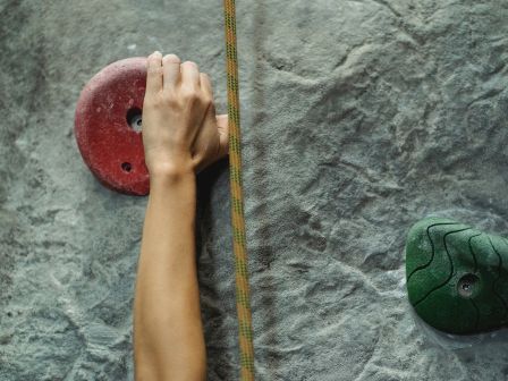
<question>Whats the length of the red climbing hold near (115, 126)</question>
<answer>0.15 m</answer>
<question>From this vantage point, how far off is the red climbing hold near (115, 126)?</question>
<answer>1.46 m</answer>
